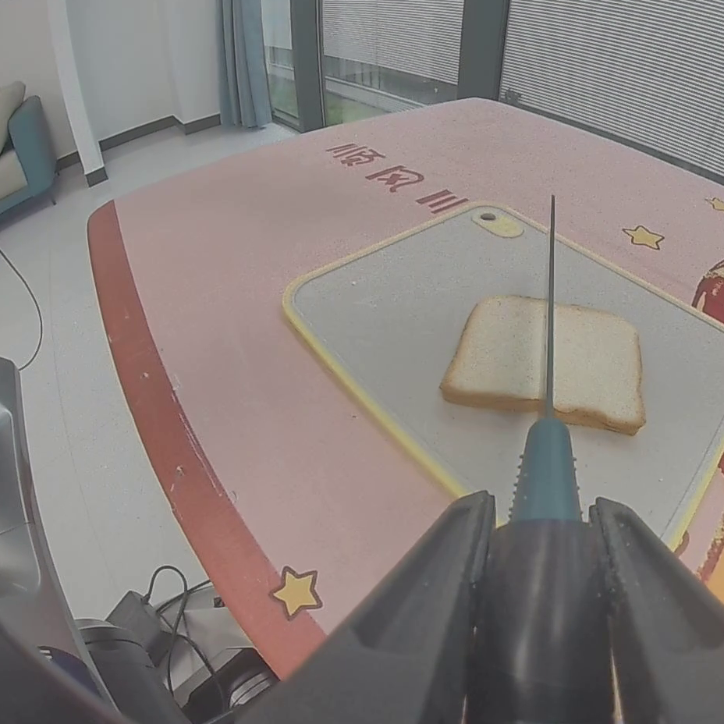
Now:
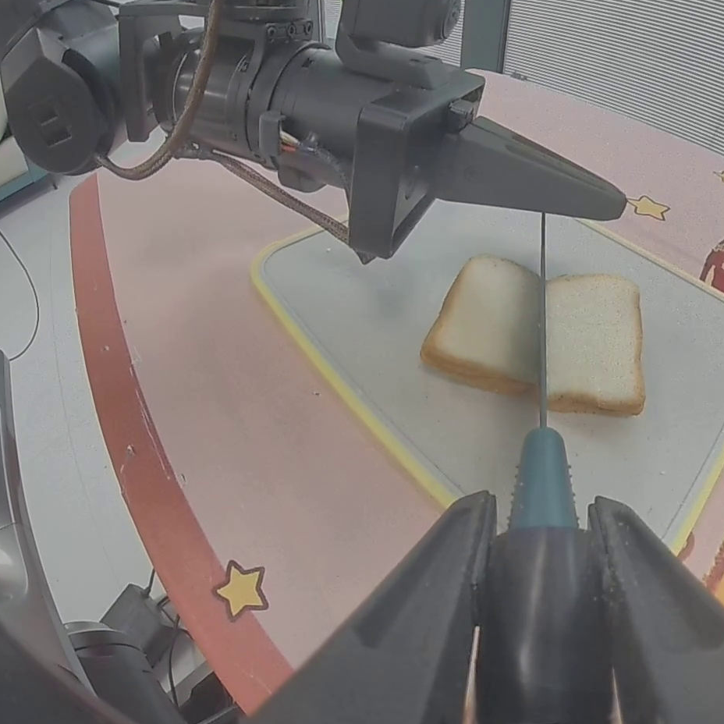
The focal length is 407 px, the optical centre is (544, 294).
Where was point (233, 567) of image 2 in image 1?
[288, 572]
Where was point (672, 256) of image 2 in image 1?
[665, 284]
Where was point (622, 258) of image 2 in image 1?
[620, 287]
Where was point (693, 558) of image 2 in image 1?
[688, 554]
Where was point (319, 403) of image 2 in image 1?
[357, 425]
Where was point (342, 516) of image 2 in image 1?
[385, 523]
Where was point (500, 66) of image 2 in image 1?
[497, 87]
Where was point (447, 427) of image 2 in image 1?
[473, 443]
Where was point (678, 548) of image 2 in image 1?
[675, 546]
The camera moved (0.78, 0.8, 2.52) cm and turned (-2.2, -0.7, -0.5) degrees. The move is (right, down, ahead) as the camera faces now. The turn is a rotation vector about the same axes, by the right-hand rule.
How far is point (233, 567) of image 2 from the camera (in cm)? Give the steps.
In image 1: (288, 572)
Lens distortion: too large to triangulate
Estimated depth ≈ 9.9 cm
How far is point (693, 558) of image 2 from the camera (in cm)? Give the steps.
In image 1: (688, 554)
Lens distortion: too large to triangulate
Estimated depth ≈ 12.9 cm
